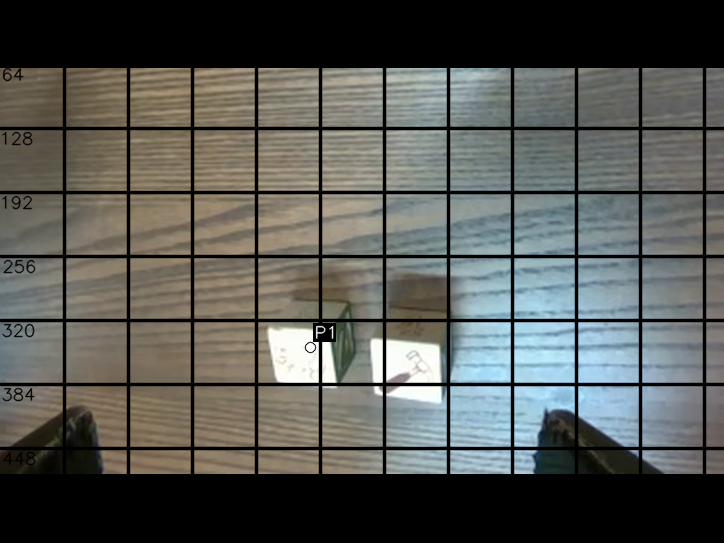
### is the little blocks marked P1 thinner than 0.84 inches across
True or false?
False

